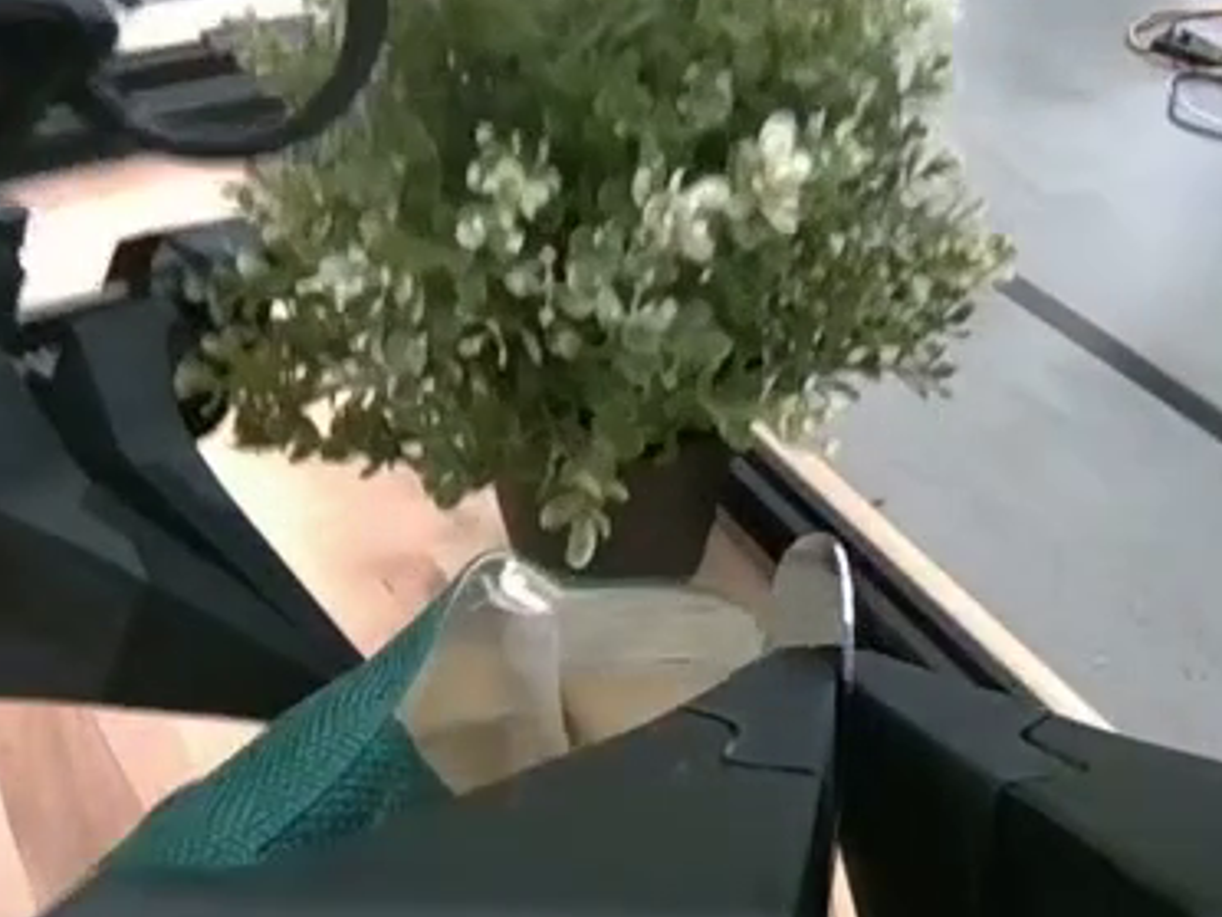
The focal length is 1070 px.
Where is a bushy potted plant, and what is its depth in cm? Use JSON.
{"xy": [622, 235], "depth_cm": 20.4}
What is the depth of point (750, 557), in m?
0.361
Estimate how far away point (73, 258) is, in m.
0.453
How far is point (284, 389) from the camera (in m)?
0.224
